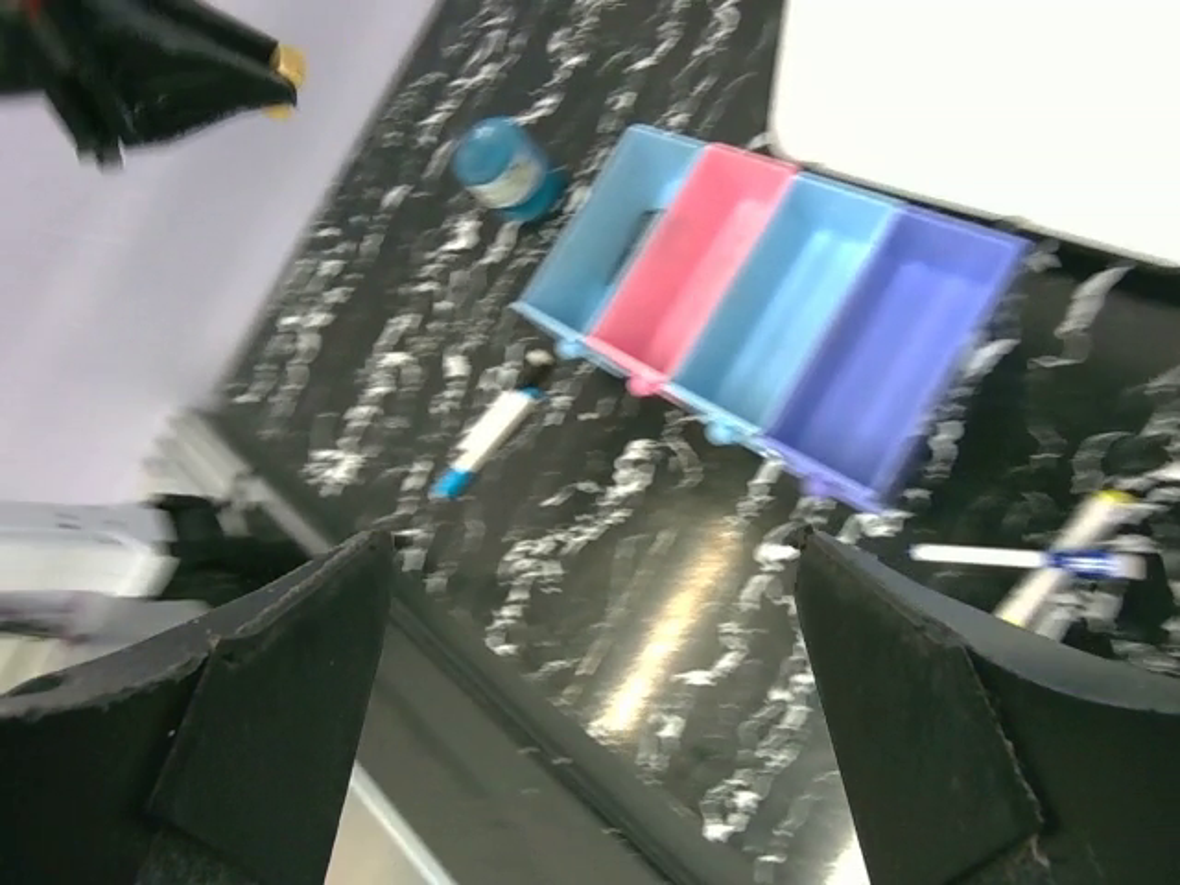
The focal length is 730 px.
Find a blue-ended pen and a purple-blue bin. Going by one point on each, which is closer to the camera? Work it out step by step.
Blue-ended pen: pixel (513, 404), depth ≈ 62.3 cm
Purple-blue bin: pixel (850, 424), depth ≈ 48.5 cm
Depths: 48.5 < 62.3
Closer to the camera: purple-blue bin
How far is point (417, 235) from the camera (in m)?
0.747
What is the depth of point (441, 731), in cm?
58.3
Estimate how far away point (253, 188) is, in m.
0.809
